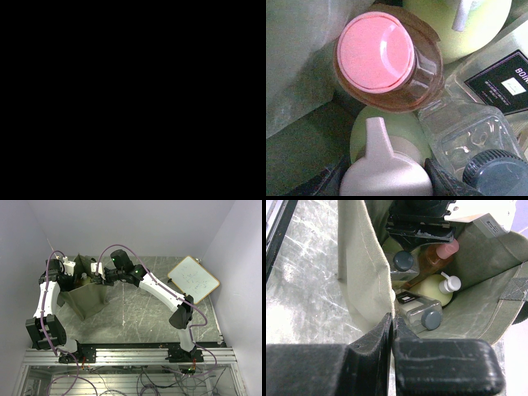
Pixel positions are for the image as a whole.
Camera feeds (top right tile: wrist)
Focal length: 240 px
- What side-to-side motion aligns the claw with the rounded yellow-green bottle at column 439, row 10, in m? Use signs: + is right.
= 0.03
- how far is the ribbed dark cap at column 502, row 178 away from the gripper tips
Report lengths in m.
= 0.06
- Along the gripper's pointing direction, how far is the fingertip plane from the black label at column 514, row 82, in m?
= 0.07
- What's the remaining forward stroke to the rounded yellow-green bottle at column 439, row 10, in m?
= 0.07
- what depth is the flat pink lid at column 375, row 55 at
Report lengths in m.
= 0.09
- If I wanted my jaws lined up with the black label at column 514, row 82, how far would I slide sideways, in m? Positive means right.
= 0.09
